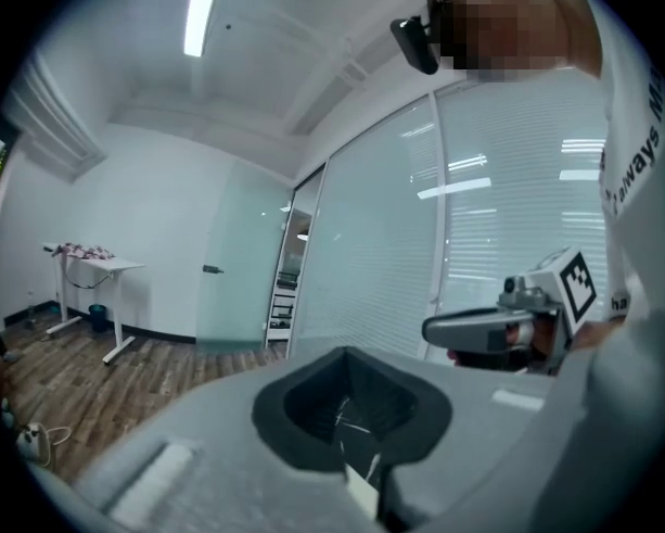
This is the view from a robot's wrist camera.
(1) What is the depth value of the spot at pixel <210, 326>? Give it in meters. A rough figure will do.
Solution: Close to 1.55 m.
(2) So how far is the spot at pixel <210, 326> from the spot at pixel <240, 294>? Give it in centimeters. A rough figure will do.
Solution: 50 cm
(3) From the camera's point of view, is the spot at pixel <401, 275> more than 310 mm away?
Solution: yes
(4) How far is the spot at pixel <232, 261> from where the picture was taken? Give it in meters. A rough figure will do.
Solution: Depth: 1.70 m.
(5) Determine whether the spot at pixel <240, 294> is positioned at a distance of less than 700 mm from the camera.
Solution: no
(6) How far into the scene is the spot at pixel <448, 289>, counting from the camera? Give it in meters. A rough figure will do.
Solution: Roughly 0.48 m.
